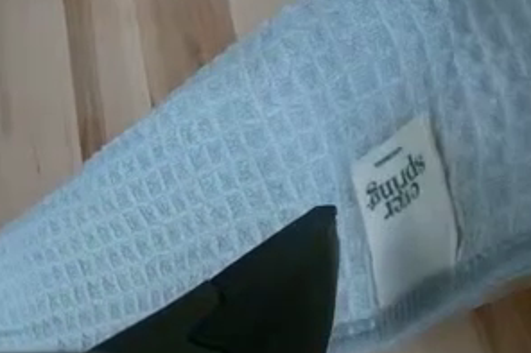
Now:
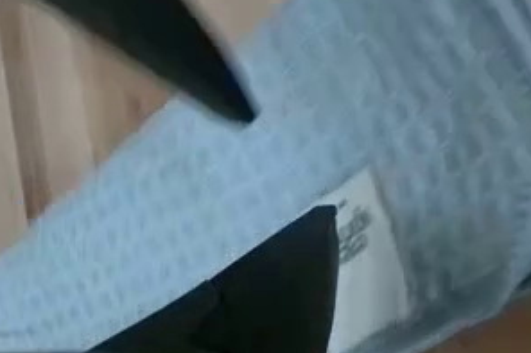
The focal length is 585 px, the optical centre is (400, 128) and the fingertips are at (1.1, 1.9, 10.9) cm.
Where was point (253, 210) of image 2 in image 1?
[315, 156]
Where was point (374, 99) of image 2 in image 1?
[448, 41]
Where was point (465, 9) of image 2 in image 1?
out of view
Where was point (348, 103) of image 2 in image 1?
[421, 45]
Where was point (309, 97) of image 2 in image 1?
[381, 39]
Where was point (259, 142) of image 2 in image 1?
[324, 85]
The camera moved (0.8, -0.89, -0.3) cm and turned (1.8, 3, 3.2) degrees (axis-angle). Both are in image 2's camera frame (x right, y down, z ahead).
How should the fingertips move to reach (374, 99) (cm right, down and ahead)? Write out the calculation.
Same point in image 1: (448, 41)
Lens distortion: small
Without the rotation = (448, 41) rotated by (-1.8, -3, -3.2) degrees = (413, 58)
Shift in y = 58 - 99 = -41 px
Pixels from centre = 58 - 128 = -70 px
Depth = (focal length * move down - pixels from centre * move ahead) / shift = (585 * (-0.89) - (-70) * (-0.3)) / (-41) = (-520.65 - 21) / (-41) = -541.65 / (-41) = 13.2 cm
Right of the camera = (x - centre x) * depth / focal length = (374 - 400) * 13.2 / 585 = -0.6 cm
Down from the camera = (y - centre y) * depth / focal length = (99 - 128) * 13.2 / 585 = -0.7 cm
From the fingertips = (right, down, depth) - fingertips = (-0.6, -0.7, 13.2) - (1.1, 1.9, 10.9) = (-1.7, -2.6, 2.3) cm
If I closed now, would that point be between the fingertips? no
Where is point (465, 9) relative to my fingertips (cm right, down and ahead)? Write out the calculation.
Same point in image 1: out of view, so can't triangulate
Estimated depth ~ 12.3 cm
Right of the camera = (x - centre x) * depth / focal length = (465 - 400) * 12.3 / 585 = 1.4 cm
Down from the camera = (y - centre y) * depth / focal length = (9 - 128) * 12.3 / 585 = -2.5 cm
From the fingertips = (right, down, depth) - fingertips = (1.4, -2.5, 12.3) - (1.1, 1.9, 10.9) = (0.3, -4.4, 1.4) cm
If I closed now, would that point be between the fingertips? no
